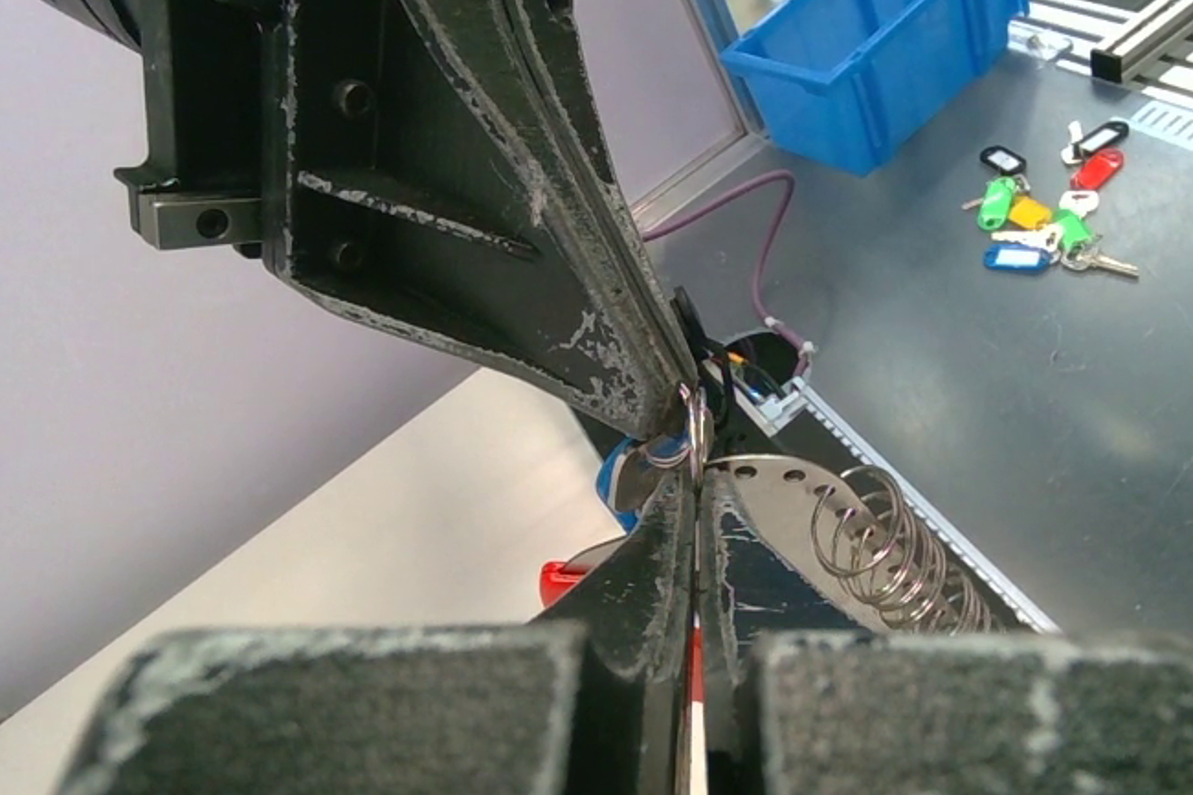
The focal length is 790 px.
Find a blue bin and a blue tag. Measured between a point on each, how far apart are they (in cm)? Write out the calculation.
Blue bin: pixel (883, 37), depth ≈ 64.3 cm
Blue tag: pixel (1008, 257), depth ≈ 58.5 cm
Difference across the image ≈ 20.7 cm
Depth difference = 64.3 - 58.5 = 5.8 cm
Total distance = sqrt(difference across the image^2 + depth difference^2) = sqrt(20.7^2 + 5.8^2) = 21.5 cm
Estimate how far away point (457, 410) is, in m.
0.77
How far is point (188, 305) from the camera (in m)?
0.69
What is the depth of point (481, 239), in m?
0.14
